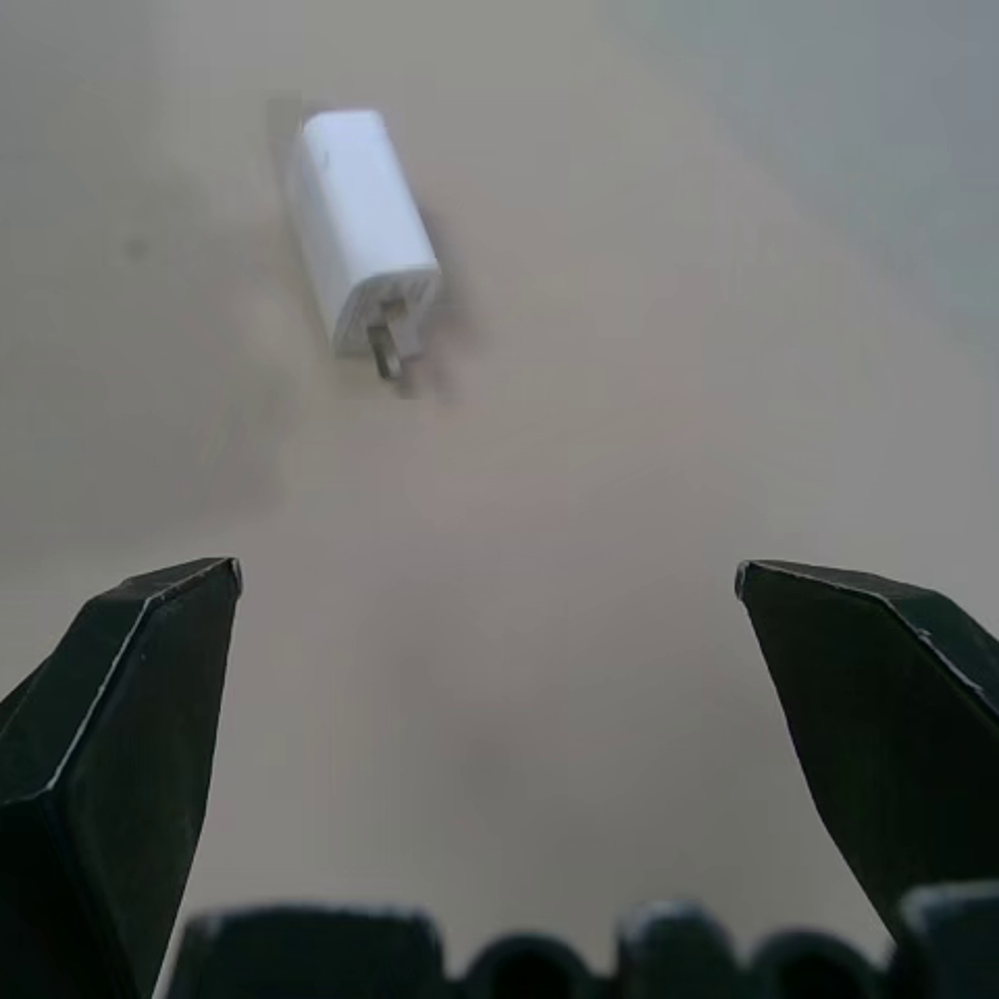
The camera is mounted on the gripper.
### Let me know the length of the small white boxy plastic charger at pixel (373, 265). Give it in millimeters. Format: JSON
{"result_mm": 67}

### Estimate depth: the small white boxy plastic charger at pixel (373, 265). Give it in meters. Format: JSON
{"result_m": 0.200}

